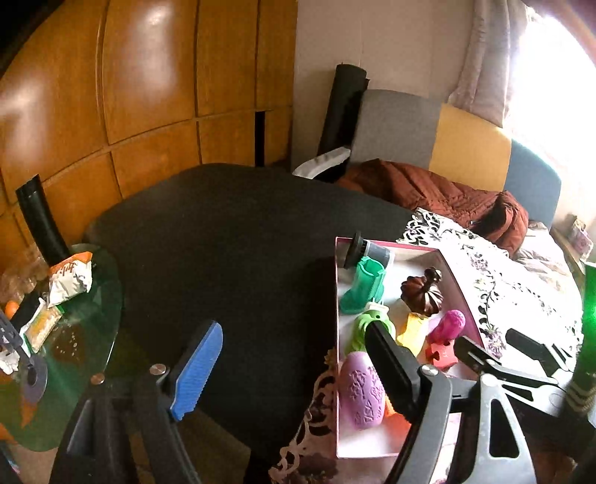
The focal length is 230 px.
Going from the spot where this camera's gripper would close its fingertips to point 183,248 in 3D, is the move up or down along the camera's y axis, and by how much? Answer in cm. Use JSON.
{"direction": "up", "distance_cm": 5.5}

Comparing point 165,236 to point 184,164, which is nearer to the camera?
point 165,236

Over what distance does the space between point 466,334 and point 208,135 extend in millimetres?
1048

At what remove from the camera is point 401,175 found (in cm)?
73.2

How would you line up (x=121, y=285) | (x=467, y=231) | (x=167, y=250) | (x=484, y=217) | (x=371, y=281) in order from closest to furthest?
(x=371, y=281)
(x=121, y=285)
(x=167, y=250)
(x=467, y=231)
(x=484, y=217)

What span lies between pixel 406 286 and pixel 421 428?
247mm

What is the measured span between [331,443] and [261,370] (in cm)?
10.5

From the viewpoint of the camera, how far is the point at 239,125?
953 mm

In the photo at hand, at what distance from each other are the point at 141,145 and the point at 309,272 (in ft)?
2.352

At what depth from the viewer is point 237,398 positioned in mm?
192

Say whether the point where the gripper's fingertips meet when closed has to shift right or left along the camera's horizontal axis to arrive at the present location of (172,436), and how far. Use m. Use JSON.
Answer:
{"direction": "left", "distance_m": 0.033}

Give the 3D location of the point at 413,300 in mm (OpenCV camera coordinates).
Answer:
(147, 49, 249)

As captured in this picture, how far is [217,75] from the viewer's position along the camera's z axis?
0.688 m

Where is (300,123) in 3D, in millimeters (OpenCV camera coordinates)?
(47, -891, 1302)

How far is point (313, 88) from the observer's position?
112.4cm

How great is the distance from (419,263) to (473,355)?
0.245 meters

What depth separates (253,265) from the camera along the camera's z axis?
1.112 feet

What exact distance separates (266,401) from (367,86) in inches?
54.05

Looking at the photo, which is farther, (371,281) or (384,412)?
(371,281)

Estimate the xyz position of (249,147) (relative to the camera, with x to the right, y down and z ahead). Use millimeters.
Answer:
(-229, -587, 1083)

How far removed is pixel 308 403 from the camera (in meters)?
0.190

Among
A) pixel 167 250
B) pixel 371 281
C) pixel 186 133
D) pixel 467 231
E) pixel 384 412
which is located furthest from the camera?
pixel 186 133

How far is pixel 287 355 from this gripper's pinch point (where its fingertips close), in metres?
0.122

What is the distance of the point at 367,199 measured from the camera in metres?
0.526

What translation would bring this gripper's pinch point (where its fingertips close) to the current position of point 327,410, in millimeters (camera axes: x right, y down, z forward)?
(33, 108, 51)

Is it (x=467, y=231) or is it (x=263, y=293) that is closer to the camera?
(x=263, y=293)

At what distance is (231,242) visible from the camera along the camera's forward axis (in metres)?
0.381
